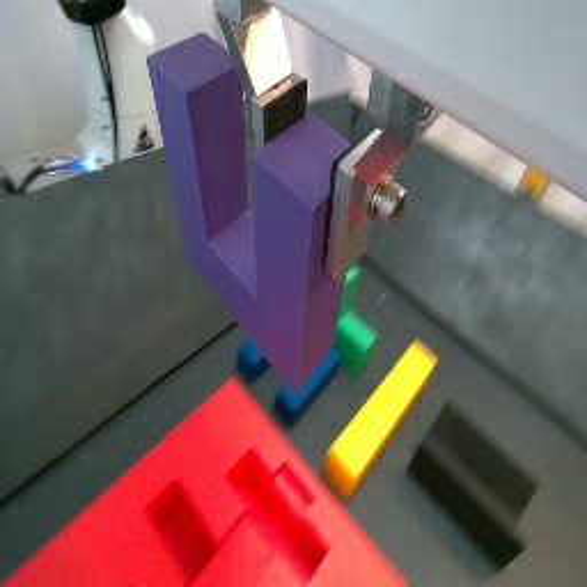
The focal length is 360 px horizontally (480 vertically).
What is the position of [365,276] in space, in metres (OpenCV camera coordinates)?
(0.144, -0.027, 0.656)

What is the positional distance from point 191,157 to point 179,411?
1.080 feet

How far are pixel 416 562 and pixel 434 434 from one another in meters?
0.130

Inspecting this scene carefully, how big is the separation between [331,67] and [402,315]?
1.690ft

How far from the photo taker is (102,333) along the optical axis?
16.25 inches

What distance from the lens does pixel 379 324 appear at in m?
0.587

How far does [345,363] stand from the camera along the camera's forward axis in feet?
1.702

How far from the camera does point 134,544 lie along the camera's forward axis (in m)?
0.299

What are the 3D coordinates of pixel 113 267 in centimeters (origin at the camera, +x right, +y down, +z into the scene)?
(-20.4, -2.6, 42.2)

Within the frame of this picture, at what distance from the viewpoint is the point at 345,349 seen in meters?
0.510

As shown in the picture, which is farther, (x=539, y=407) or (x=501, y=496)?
(x=539, y=407)

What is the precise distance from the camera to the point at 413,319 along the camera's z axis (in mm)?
606

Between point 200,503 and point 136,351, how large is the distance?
17.7 centimetres

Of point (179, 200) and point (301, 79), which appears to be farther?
point (179, 200)

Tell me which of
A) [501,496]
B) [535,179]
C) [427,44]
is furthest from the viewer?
[535,179]

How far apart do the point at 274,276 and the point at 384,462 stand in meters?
0.356

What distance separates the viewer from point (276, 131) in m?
0.129

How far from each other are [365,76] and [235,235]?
2.484 feet

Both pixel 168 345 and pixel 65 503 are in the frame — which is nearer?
pixel 65 503

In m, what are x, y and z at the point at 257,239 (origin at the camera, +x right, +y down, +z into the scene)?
(-0.012, -0.017, 0.146)

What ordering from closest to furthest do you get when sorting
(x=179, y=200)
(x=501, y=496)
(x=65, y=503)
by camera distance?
(x=179, y=200), (x=65, y=503), (x=501, y=496)

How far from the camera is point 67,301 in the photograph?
15.37 inches

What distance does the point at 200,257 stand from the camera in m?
0.207
